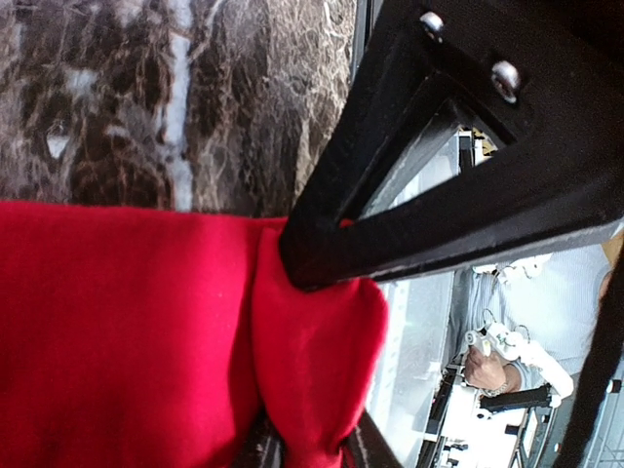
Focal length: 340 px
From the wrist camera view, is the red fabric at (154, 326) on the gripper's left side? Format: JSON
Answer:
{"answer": true}
